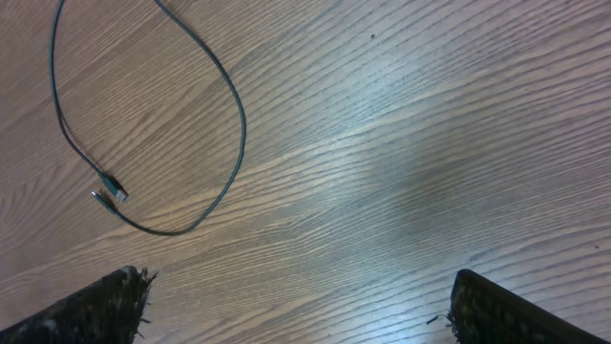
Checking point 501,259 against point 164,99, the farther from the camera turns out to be point 164,99.
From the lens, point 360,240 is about 33.6cm away.
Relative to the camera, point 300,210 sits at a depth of 35.1cm.
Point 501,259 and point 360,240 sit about 13.6cm from each other.
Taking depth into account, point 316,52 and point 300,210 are 17.2cm apart.
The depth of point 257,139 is 35.3cm.
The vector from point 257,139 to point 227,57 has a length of 9.8cm.
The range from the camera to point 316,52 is 32.1cm.
